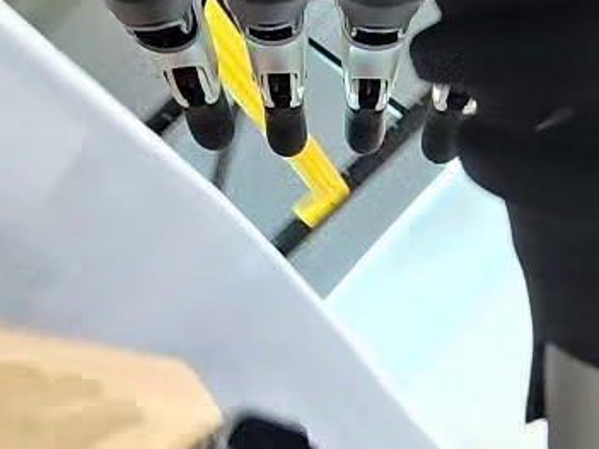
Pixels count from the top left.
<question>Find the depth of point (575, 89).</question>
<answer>53 millimeters</answer>
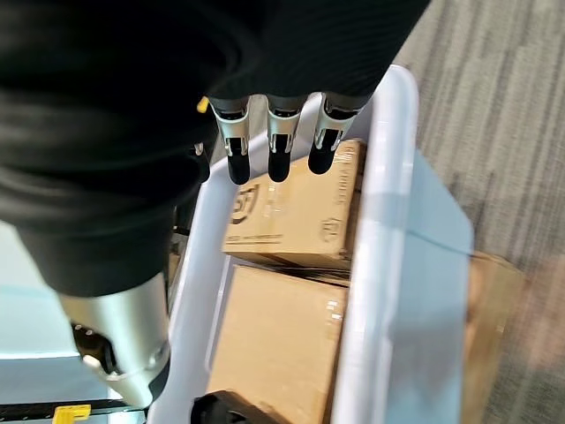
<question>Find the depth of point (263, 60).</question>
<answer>66 millimeters</answer>
